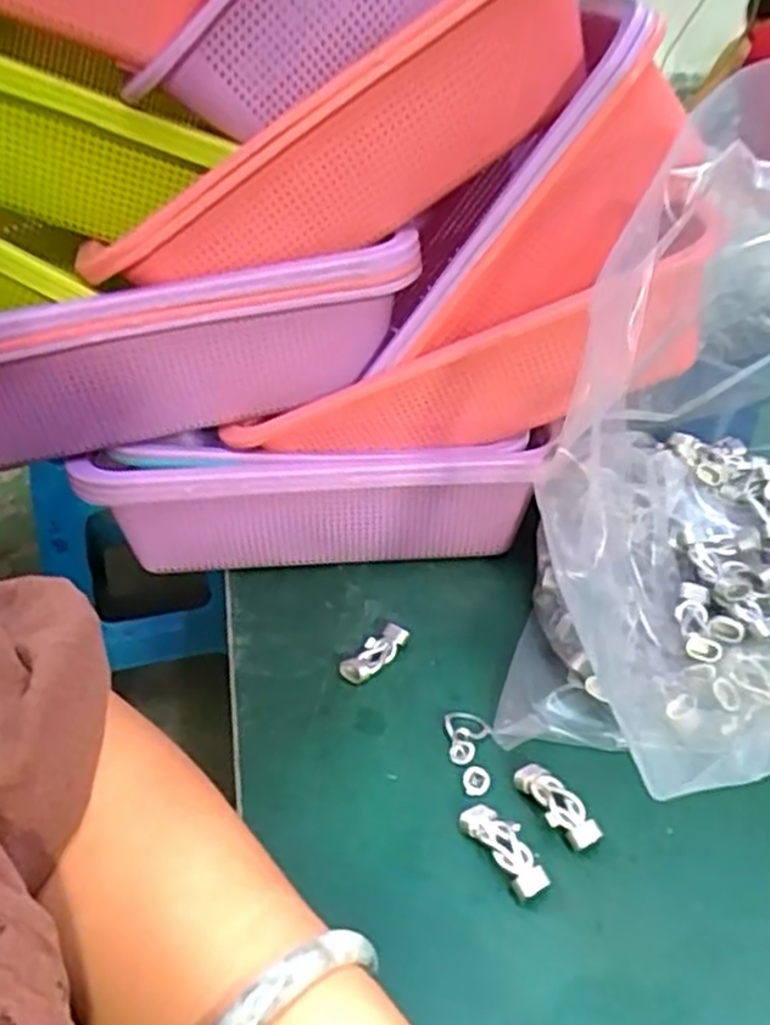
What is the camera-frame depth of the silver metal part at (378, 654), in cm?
45.1
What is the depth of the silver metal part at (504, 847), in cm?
34.3
